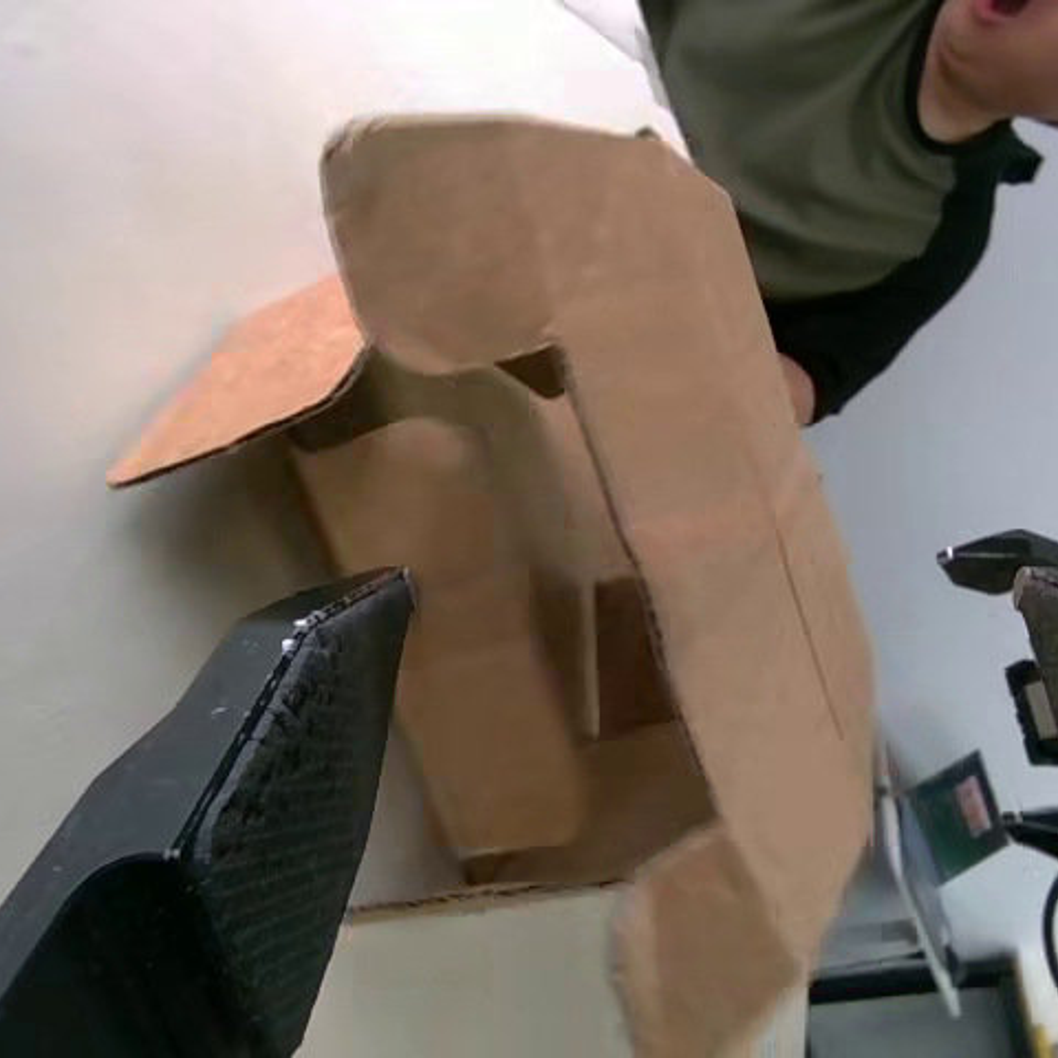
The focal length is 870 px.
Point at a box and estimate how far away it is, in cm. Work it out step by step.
Location: (706, 721)
Opposite edges: (324, 189), (810, 967)
Apparent span = √((810 − 324)² + (967 − 189)²) = 917 px
Physical span ≈ 10.1 cm
Distance from the camera = focal length × physical span ÷ apparent span = 870 × 10.1 ÷ 917 = 9.6 cm
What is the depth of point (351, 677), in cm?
8.0
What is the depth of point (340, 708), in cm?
7.7
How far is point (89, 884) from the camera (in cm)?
5.3
